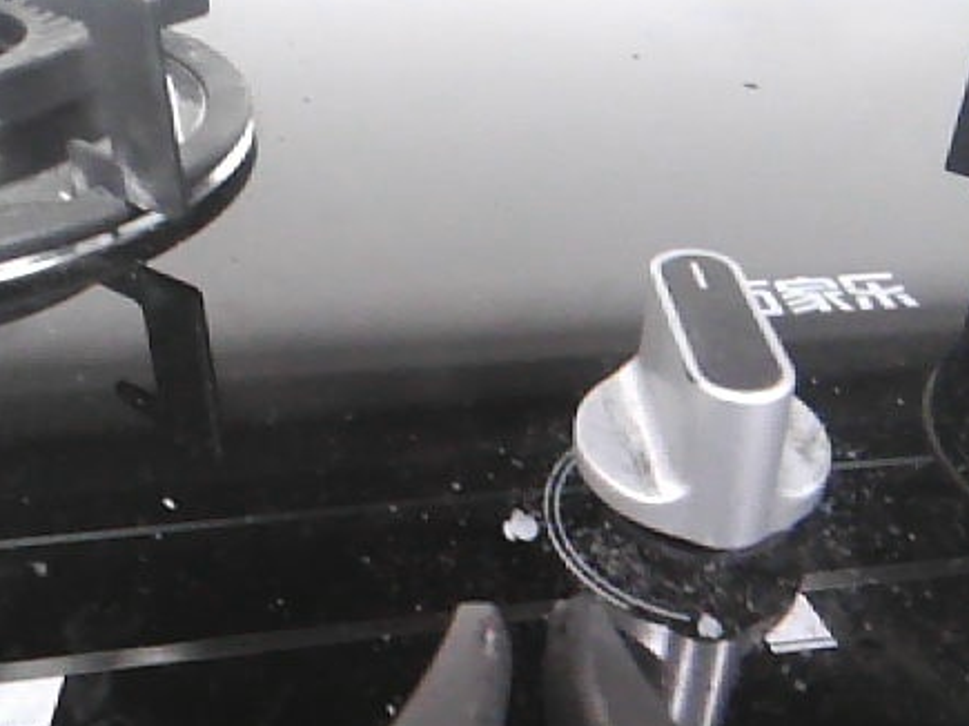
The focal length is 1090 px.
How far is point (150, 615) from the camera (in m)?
0.17
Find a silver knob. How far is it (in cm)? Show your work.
Position in the image: (696, 439)
Edge pixels: (660, 530), (764, 321)
Apparent size = √((764 - 660)² + (530 - 321)²) = 233 px
Real size ≈ 3.6 cm
Depth = focal length × real size / apparent size = 1090 × 3.6 / 233 = 16.8 cm
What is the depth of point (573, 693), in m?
0.09
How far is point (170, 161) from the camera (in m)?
0.26
